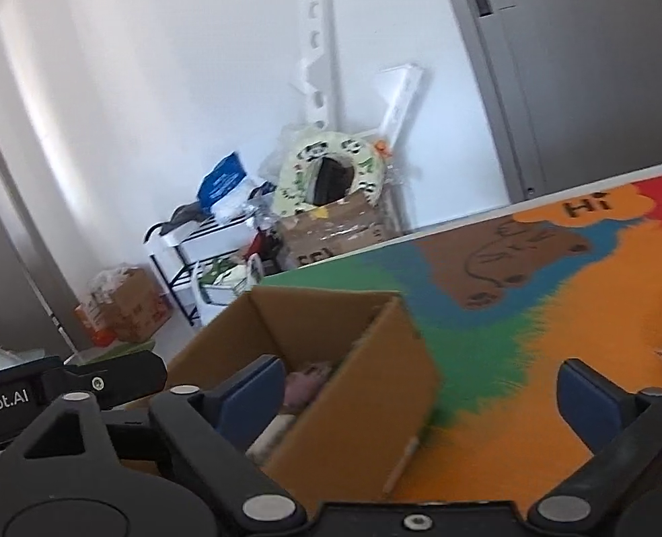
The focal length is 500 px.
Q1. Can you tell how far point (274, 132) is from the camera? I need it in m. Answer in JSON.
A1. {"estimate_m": 2.06}

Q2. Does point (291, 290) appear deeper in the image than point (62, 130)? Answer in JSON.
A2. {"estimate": false}

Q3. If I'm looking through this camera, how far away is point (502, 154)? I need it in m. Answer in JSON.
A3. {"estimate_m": 1.89}

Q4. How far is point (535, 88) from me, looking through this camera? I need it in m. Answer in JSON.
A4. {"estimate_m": 1.73}

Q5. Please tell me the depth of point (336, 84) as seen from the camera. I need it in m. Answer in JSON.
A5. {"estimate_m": 1.88}

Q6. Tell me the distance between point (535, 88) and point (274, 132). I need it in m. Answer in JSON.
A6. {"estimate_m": 1.07}

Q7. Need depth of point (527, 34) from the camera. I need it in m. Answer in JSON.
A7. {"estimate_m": 1.64}

